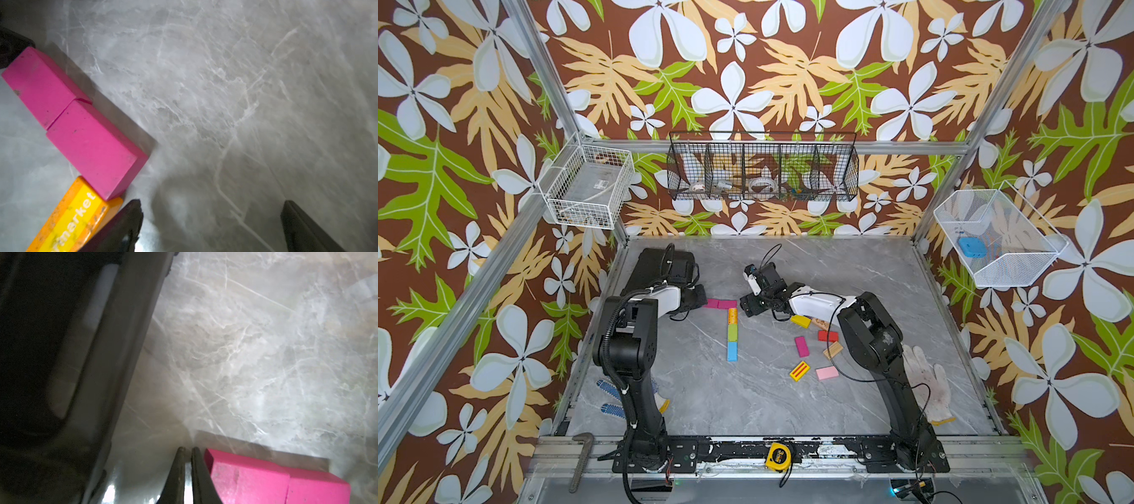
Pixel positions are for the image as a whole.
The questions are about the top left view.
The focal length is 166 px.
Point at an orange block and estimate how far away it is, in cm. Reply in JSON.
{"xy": [71, 223], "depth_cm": 9.5}
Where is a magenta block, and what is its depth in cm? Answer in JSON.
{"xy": [92, 142], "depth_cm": 10.3}
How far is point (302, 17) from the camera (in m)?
0.124
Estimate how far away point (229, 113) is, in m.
0.114
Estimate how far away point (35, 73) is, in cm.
11.8
